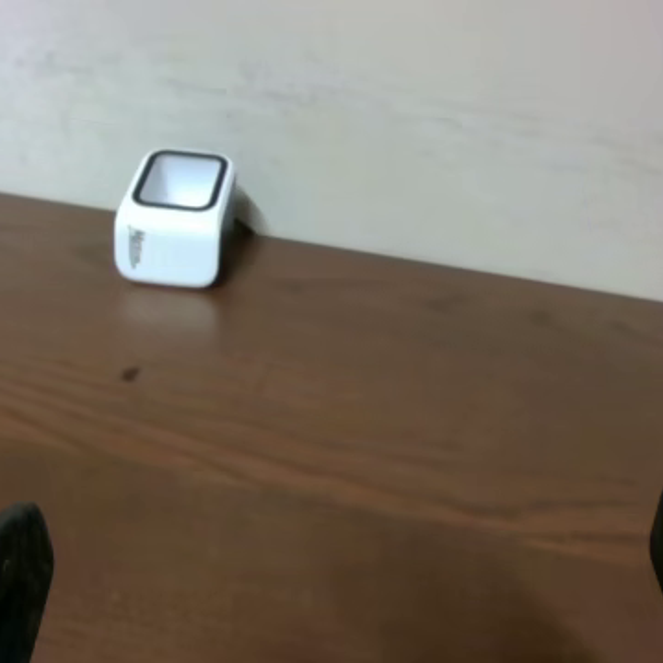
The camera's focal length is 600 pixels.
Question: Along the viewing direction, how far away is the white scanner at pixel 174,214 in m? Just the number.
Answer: 0.475

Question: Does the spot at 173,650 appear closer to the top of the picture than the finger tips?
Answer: no

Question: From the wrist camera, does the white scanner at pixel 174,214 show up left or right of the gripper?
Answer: left

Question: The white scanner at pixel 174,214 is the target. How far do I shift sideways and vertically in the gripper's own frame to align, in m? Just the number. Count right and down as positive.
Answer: [-0.134, 0.043]

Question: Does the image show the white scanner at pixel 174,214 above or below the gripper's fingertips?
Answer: above

